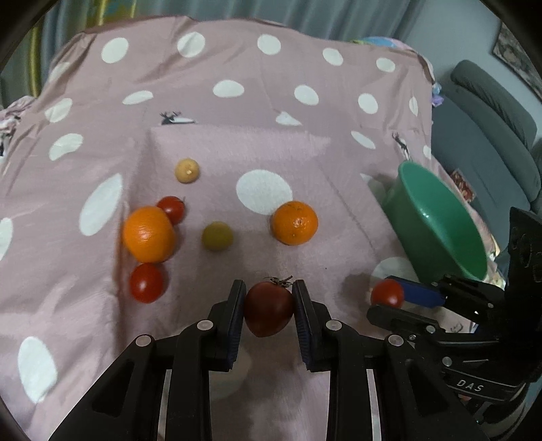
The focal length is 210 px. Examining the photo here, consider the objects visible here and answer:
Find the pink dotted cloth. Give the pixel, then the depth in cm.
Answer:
(237, 85), 38.7 cm

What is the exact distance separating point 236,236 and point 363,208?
153 mm

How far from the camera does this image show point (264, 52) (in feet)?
1.271

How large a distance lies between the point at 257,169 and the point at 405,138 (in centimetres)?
54.9

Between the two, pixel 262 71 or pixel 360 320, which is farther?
pixel 262 71

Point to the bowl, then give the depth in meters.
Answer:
(437,217), 0.290 meters

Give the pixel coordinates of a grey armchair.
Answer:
(491, 112)

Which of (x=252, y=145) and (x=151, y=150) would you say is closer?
(x=151, y=150)

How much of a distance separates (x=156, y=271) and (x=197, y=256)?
1.72 inches

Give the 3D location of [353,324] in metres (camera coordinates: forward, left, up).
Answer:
(0.169, -0.079, -0.087)

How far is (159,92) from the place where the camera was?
1.097 feet

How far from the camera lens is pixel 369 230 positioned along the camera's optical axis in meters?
0.219

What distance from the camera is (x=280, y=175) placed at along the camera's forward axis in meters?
0.264

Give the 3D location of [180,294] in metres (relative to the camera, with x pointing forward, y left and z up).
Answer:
(0.152, 0.072, -0.051)

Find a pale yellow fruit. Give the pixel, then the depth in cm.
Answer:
(187, 170), 20.5 cm

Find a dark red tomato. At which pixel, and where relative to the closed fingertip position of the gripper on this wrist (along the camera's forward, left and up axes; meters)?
(268, 310), offset (-0.028, 0.000, -0.006)

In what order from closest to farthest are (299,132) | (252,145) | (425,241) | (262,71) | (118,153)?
(425,241)
(118,153)
(252,145)
(299,132)
(262,71)

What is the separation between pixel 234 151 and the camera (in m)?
0.255

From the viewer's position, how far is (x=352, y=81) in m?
0.465

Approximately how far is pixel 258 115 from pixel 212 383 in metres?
0.396

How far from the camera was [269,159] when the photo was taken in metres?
0.271

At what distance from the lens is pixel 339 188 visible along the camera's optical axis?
0.254m

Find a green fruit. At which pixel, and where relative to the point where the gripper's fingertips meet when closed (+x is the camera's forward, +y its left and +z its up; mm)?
[217, 236], offset (41, 43, 31)
